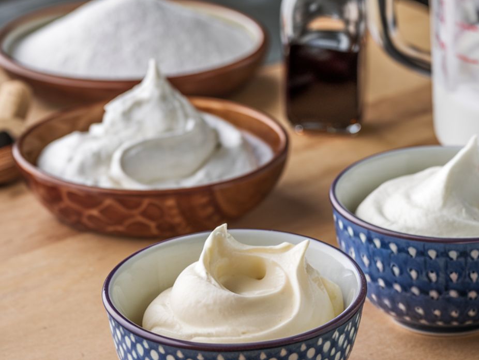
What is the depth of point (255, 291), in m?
0.789
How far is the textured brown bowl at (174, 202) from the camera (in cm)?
92.0
